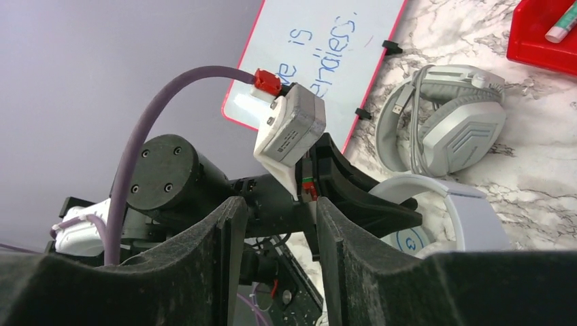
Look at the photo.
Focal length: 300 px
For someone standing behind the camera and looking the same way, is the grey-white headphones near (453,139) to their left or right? Right.
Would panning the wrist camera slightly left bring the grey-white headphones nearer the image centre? No.
